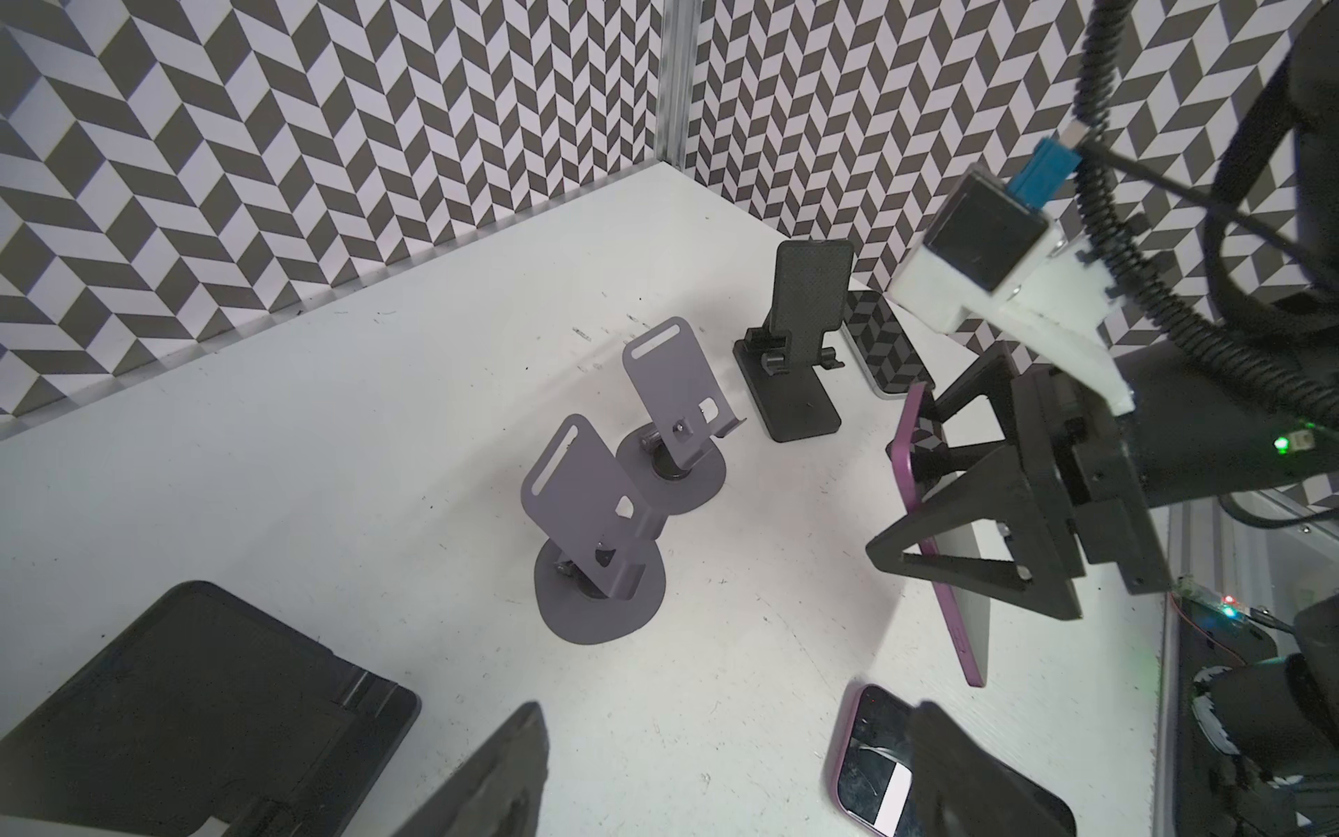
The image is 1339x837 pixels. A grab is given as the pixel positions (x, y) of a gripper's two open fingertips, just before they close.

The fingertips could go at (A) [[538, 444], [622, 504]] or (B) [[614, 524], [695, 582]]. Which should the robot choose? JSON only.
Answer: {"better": "A", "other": "finger_hits_object"}

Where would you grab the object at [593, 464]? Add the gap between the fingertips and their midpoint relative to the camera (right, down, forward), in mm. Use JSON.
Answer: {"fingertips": [[536, 561], [614, 437]], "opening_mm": 79, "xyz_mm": [-74, 19, 246]}

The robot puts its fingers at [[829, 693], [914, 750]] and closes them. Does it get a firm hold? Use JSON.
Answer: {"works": true}

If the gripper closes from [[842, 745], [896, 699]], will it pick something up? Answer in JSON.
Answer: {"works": false, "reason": "slips"}

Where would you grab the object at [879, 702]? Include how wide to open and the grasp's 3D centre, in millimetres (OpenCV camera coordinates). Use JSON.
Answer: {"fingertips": [[835, 700], [906, 742]], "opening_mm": 48, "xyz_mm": [93, 155, 295]}

